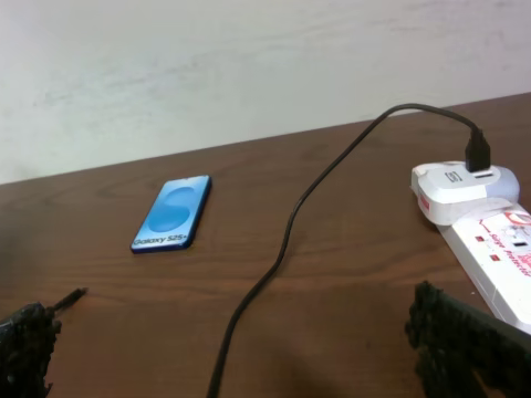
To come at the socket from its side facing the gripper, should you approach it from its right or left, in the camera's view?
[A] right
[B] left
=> B
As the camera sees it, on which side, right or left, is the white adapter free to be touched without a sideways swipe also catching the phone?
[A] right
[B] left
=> A
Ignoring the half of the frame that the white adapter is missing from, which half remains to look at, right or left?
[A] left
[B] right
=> B
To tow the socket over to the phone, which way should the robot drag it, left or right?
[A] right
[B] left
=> B
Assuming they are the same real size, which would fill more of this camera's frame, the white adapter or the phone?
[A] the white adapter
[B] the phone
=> A
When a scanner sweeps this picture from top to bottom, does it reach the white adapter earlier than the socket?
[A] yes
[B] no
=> A
